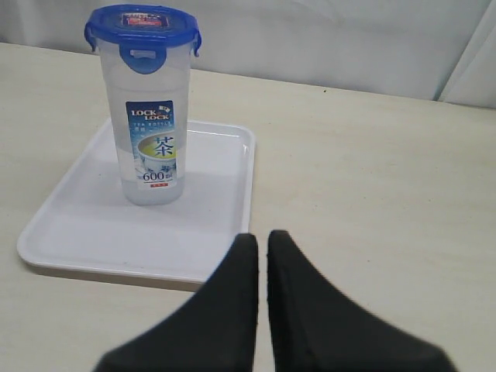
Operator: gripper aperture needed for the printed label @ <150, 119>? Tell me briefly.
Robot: 1.5 in wide.
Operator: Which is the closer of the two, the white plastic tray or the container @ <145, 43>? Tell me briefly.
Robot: I'd say the container.
